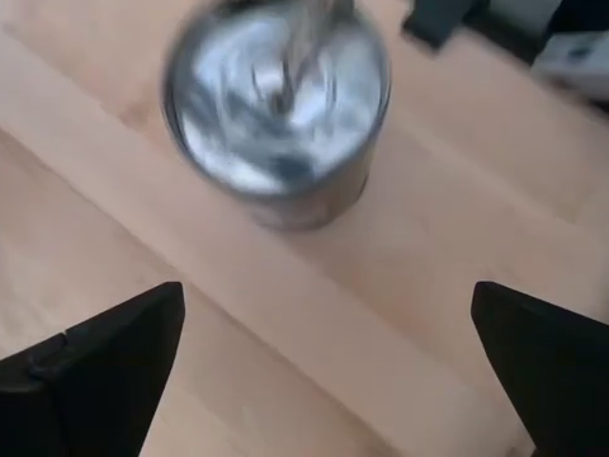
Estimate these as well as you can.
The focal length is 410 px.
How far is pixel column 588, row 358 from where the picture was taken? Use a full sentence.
Looking through the camera, pixel column 588, row 358 is about 7.1 cm away.
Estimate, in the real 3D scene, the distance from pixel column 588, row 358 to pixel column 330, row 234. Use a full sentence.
The distance from pixel column 588, row 358 to pixel column 330, row 234 is 15.2 cm.
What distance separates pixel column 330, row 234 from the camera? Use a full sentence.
The photo places pixel column 330, row 234 at a depth of 21.8 cm.
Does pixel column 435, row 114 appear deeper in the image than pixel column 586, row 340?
yes
